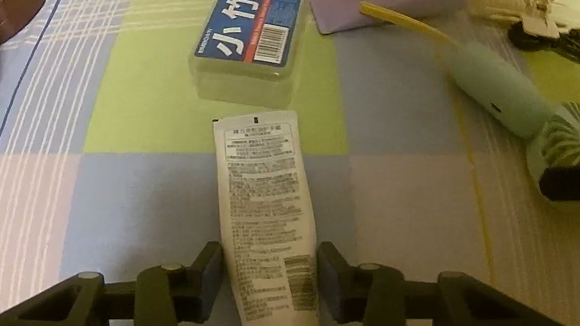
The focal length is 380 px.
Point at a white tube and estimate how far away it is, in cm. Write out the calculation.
Position in the image: (264, 199)
Endpoints: (222, 237), (315, 230)
Size in the image = √((315 − 222)² + (237 − 230)²) = 93 px
Real size ≈ 3.9 cm
Depth = focal length × real size ÷ size in the image = 380 × 3.9 ÷ 93 = 15.9 cm
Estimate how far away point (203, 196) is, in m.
0.19
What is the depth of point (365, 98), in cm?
21.2
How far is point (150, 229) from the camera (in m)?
0.18
